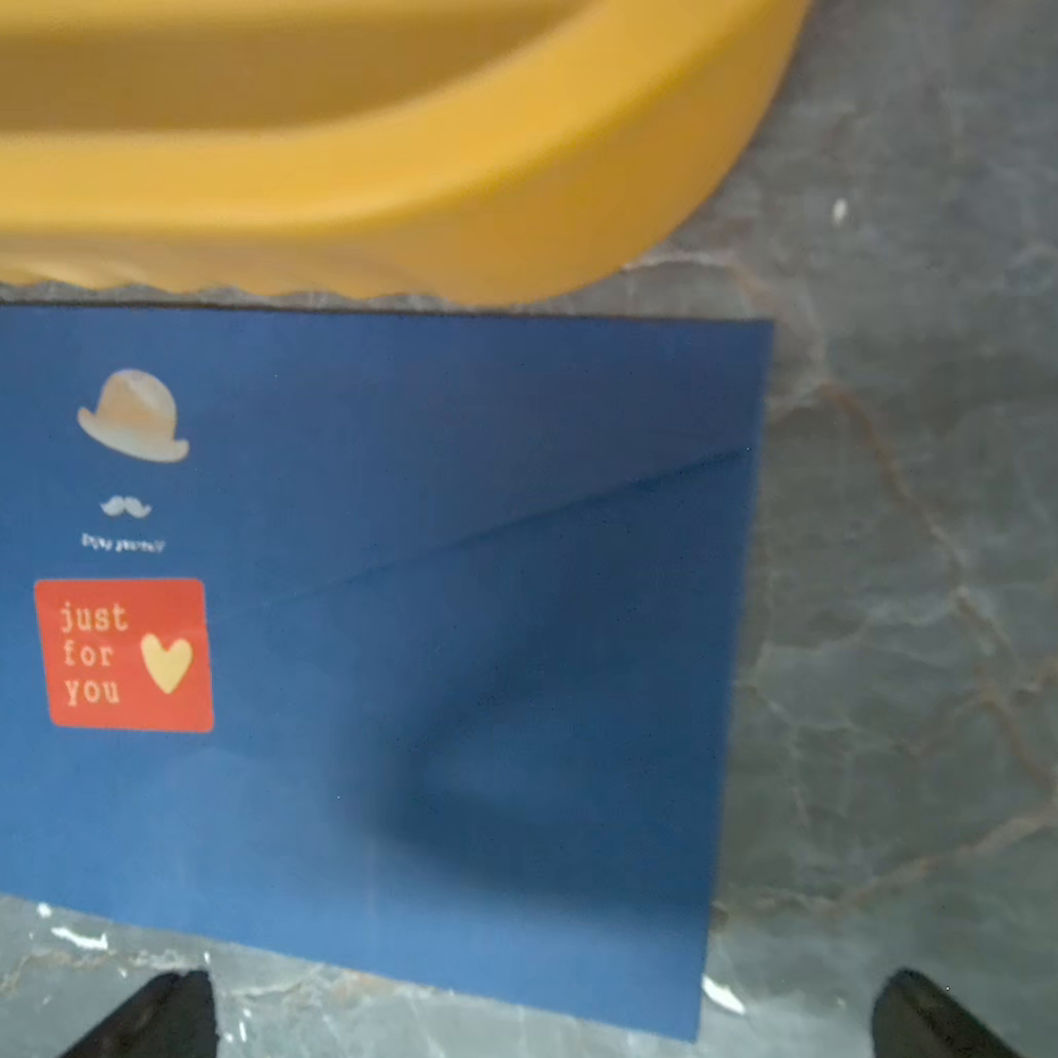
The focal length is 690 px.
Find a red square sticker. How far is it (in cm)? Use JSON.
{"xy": [123, 631], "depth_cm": 13.3}
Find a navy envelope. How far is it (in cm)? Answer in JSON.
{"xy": [452, 503], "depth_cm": 11.6}
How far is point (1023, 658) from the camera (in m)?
0.101
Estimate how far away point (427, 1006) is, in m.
0.129
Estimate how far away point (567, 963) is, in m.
0.122
